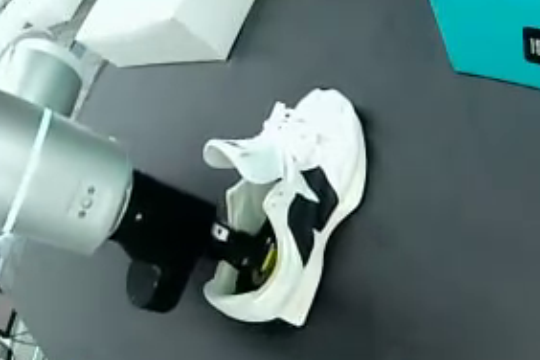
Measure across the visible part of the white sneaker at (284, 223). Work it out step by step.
Real span ≈ 24.4 cm
Endpoints: (283, 106), (286, 321)
Span in pixels = √((286 − 283)² + (321 − 106)²) = 215 px
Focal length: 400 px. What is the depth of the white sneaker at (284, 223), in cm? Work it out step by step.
Distance from the camera = focal length × real span / span in pixels = 400 × 24.4 / 215 = 45.4 cm
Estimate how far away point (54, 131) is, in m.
0.250
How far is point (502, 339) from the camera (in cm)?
32.2
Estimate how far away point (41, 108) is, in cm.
25.6
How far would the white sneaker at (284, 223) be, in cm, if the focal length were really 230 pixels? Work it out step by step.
Distance from the camera = focal length × real span / span in pixels = 230 × 24.4 / 215 = 26.1 cm
